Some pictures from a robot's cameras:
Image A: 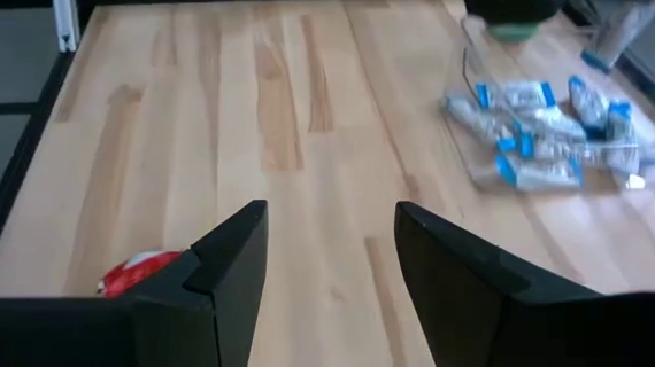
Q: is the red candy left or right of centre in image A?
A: left
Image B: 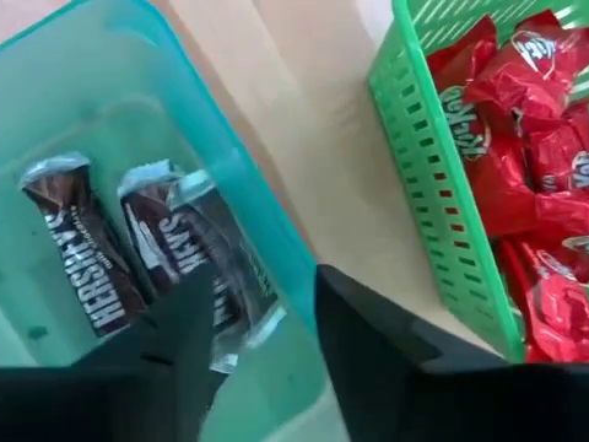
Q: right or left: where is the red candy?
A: right
